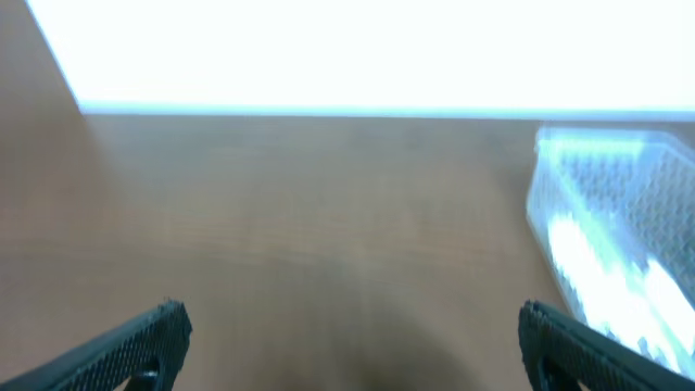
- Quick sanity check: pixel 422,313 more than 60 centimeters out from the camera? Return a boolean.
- False
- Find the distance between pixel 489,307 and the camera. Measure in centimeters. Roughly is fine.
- 30 centimeters
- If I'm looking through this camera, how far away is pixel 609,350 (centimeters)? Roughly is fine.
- 6 centimeters
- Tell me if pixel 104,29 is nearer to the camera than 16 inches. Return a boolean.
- False
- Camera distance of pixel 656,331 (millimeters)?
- 196 millimeters
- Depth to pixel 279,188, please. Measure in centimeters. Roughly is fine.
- 44 centimeters
